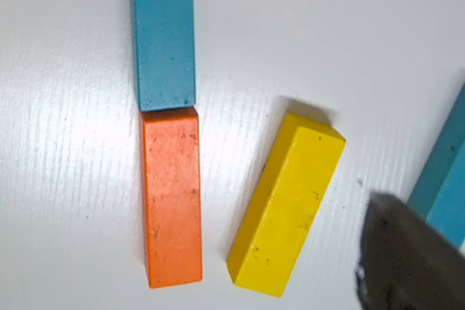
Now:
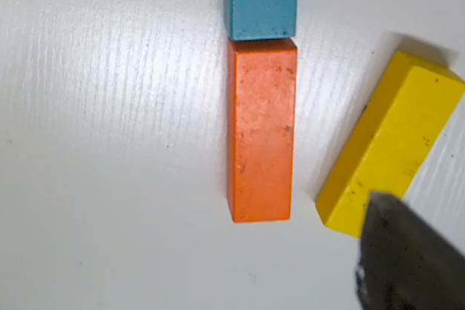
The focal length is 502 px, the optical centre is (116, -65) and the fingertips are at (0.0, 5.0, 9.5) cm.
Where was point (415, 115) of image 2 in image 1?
[305, 171]
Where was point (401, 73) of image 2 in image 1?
[290, 133]
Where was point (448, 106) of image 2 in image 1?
[332, 161]
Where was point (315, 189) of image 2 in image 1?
[225, 248]
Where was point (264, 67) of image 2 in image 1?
[170, 134]
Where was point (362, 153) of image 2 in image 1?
[263, 210]
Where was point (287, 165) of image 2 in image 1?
[197, 227]
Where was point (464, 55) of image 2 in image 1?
[342, 113]
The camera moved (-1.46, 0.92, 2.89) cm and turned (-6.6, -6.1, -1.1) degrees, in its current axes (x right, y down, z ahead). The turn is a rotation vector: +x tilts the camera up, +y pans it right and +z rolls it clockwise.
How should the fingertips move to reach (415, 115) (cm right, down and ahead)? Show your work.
Match in image 1: (305, 171)
Lens distortion: small
With the camera's turn undone = (305, 171) rotated by (6.6, 6.1, 1.1) degrees = (354, 117)
Disparity in x = 354 − 415 = -61 px
Pixels from centre = 354 − 116 = 238 px
Depth = (focal length × move right − pixels from centre × move ahead) ÷ disparity = (502 × (-1.46) − 238 × 2.89) ÷ (-61) = (-732.92 − 687.82) ÷ (-61) = -1420.74 ÷ (-61) = 23.3 cm
Right of the camera ≈ 13.9 cm
Down from the camera ≈ 7.8 cm
Offset = (right, down, depth) − fingertips = (13.9, 7.8, 23.3) − (0.0, 5.0, 9.5) = (13.9, 2.8, 13.8) cm
Between the fingers? no
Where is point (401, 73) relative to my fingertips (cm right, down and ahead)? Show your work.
Match in image 1: (290, 133)
Lens distortion: small
With the camera's turn undone = (290, 133) rotated by (6.6, 6.1, 1.1) degrees = (341, 79)
Disparity in x = 341 − 401 = -60 px
Pixels from centre = 341 − 116 = 225 px
Depth = (focal length × move right − pixels from centre × move ahead) ÷ disparity = (502 × (-1.46) − 225 × 2.89) ÷ (-60) = (-732.92 − 650.25) ÷ (-60) = -1383.17 ÷ (-60) = 23.1 cm
Right of the camera ≈ 13.2 cm
Down from the camera ≈ 5.9 cm
Offset = (right, down, depth) − fingertips = (13.2, 5.9, 23.1) − (0.0, 5.0, 9.5) = (13.2, 0.9, 13.6) cm
Between the fingers? no
